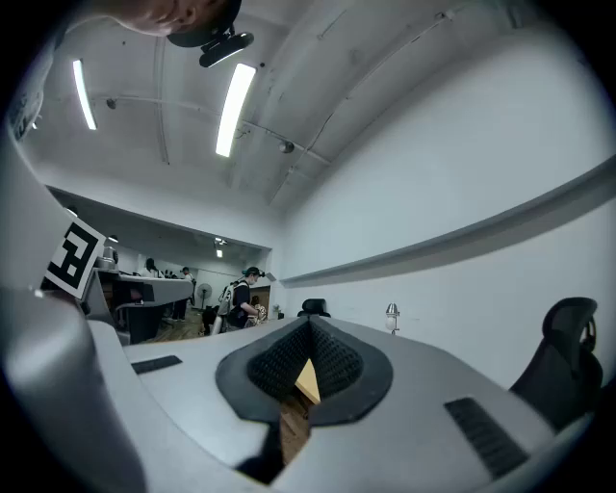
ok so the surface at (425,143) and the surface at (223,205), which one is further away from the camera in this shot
the surface at (223,205)
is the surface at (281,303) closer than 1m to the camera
no
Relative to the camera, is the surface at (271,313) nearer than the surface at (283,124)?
no
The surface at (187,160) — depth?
2.31m
